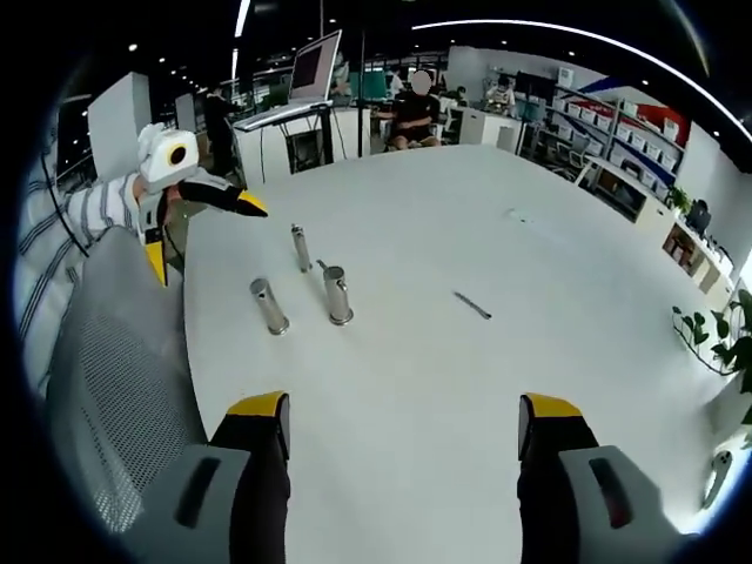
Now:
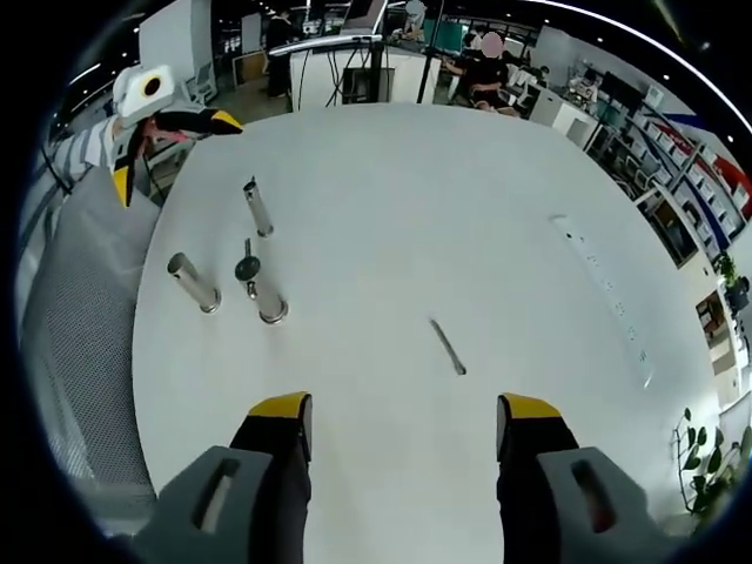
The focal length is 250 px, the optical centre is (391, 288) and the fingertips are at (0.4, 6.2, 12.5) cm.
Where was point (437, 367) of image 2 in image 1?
[471, 319]
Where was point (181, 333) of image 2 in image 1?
[256, 357]
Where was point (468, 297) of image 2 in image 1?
[472, 274]
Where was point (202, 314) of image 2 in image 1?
[273, 336]
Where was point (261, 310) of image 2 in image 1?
[334, 315]
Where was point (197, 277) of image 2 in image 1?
[274, 300]
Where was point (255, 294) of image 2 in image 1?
[342, 291]
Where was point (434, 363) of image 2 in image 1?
[468, 317]
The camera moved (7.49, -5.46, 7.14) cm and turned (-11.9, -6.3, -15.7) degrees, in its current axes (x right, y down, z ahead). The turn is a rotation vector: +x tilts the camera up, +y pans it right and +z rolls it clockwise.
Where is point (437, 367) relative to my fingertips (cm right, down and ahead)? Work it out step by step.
Match in image 1: (471, 319)
Lens distortion: small
Corrected for the turn = (471, 319) rotated by (11.9, 6.3, 15.7) degrees = (496, 293)
Disparity in y = 293 - 367 = -74 px
Pixels from centre = 293 - 288 = 5 px
Depth = (focal length * move down - pixels from centre * move ahead) / disparity = (250 * (-5.46) - 5 * 7.14) / (-74) = (-1365 - 35.7) / (-74) = -1400.7 / (-74) = 18.9 cm
Right of the camera ~ 3.6 cm
Down from the camera ~ 6.3 cm
Offset = (right, down, depth) - fingertips = (3.6, 6.3, 18.9) - (0.4, 6.2, 12.5) = (3.2, 0.1, 6.4) cm
Between the fingers? no
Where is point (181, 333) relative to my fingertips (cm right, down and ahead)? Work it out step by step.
Match in image 1: (256, 357)
Lens distortion: too large to triangulate
Depth ~ 16.9 cm
Right of the camera ~ -19.6 cm
Down from the camera ~ 4.2 cm
Offset = (right, down, depth) - fingertips = (-19.6, 4.2, 16.9) - (0.4, 6.2, 12.5) = (-20.0, -2.0, 4.4) cm
Between the fingers? no
